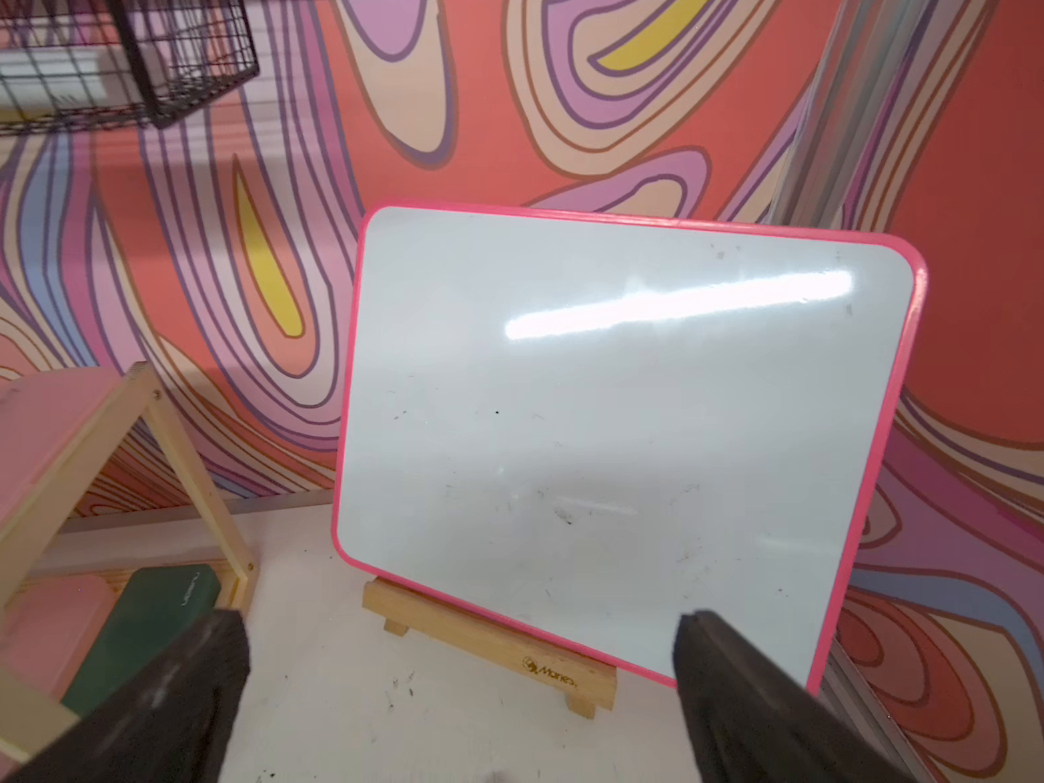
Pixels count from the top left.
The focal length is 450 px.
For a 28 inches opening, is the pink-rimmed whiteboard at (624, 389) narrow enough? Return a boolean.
True
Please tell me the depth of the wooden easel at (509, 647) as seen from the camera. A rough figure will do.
It's about 32 centimetres away.
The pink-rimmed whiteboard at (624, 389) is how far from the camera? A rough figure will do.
That's 29 centimetres.
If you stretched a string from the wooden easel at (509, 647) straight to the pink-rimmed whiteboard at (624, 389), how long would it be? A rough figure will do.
Close to 19 centimetres.
